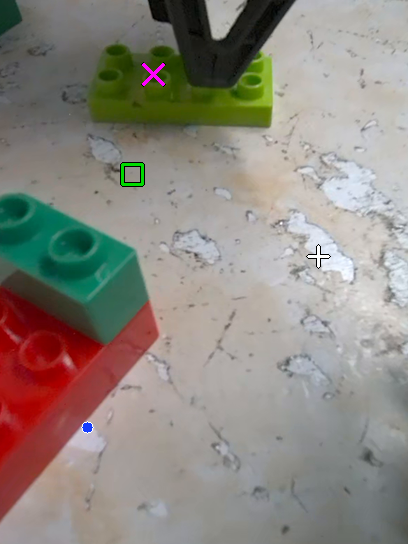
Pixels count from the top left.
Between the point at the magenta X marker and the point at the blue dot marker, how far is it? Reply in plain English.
My estimate is 12.7cm.
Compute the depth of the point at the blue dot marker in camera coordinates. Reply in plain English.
I'd say 11.8cm.
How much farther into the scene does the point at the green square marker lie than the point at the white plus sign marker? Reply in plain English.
About 2.3cm further away.
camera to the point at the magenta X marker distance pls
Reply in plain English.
17.7cm, roughly.
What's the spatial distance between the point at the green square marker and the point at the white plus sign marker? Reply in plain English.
Somewhere around 6.8cm.
